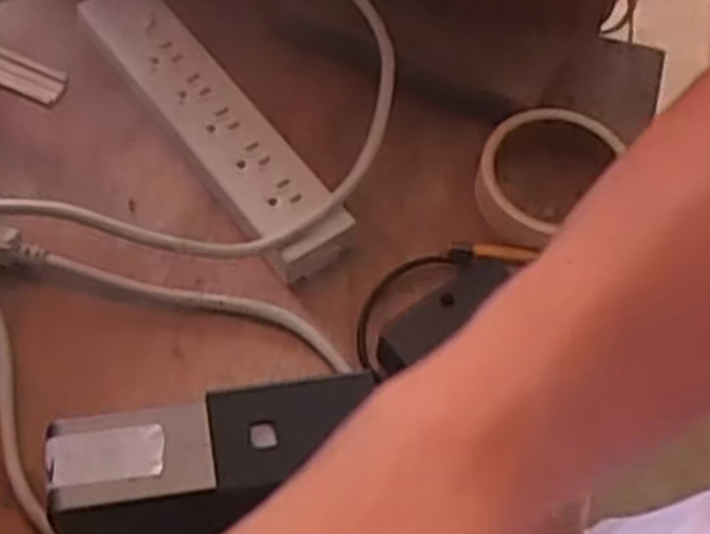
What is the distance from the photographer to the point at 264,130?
586 mm

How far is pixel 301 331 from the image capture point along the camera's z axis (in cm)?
54.3

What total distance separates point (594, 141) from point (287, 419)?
27.0 centimetres

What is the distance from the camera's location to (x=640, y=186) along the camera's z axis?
0.24m

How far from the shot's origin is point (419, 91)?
61.5 centimetres

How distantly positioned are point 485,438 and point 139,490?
0.978 feet

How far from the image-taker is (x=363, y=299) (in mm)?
553

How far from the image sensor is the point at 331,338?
541mm

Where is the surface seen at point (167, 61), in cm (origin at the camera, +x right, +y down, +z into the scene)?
(-11.7, -12.8, 60.6)

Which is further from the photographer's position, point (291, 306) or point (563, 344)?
point (291, 306)

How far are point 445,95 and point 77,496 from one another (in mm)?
332

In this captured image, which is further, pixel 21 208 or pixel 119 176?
pixel 119 176

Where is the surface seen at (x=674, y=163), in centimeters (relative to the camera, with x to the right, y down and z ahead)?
(7.9, -2.5, 24.5)

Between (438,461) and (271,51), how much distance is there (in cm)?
48.6

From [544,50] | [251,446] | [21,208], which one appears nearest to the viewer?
[251,446]

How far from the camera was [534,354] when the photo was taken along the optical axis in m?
0.19

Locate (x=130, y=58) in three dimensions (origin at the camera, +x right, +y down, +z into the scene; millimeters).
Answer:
(-140, -130, 601)

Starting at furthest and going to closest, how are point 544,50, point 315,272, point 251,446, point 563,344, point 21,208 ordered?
point 544,50 → point 315,272 → point 21,208 → point 251,446 → point 563,344

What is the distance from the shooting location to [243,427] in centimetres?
45.3

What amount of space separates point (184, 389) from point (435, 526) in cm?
38.7

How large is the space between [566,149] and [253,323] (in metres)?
0.22

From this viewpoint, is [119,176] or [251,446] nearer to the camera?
[251,446]

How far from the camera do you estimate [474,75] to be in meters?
0.62
